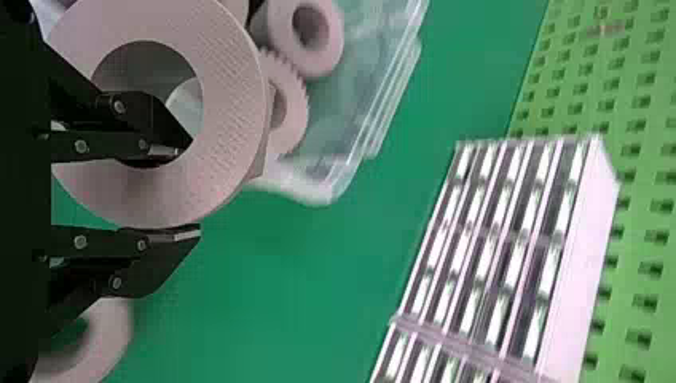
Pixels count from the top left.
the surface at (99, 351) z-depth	12.1 inches
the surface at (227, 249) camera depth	15.4 inches
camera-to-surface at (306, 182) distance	10.9 inches
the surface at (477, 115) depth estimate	27.0 inches
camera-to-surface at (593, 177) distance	18.6 inches
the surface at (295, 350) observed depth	17.8 inches
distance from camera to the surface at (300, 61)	14.3 inches
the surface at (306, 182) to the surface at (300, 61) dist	6.2 inches
